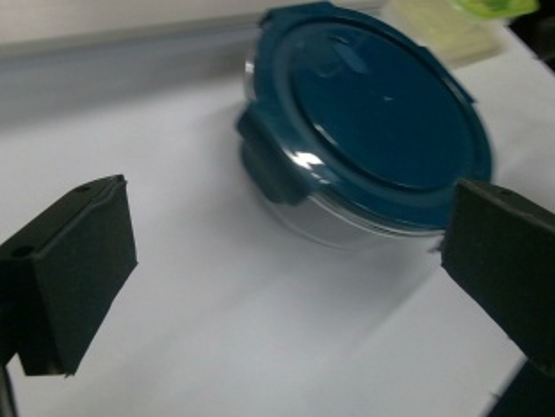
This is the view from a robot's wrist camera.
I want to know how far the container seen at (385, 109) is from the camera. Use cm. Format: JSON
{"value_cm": 20.2}
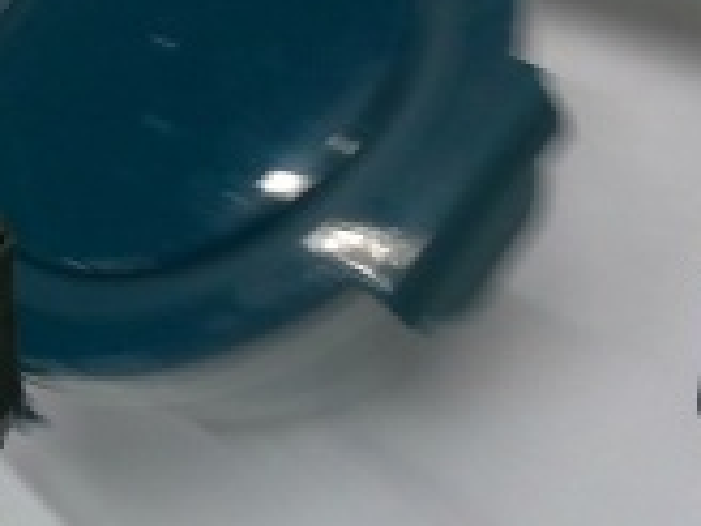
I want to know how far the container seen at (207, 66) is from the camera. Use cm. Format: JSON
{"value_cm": 18.7}
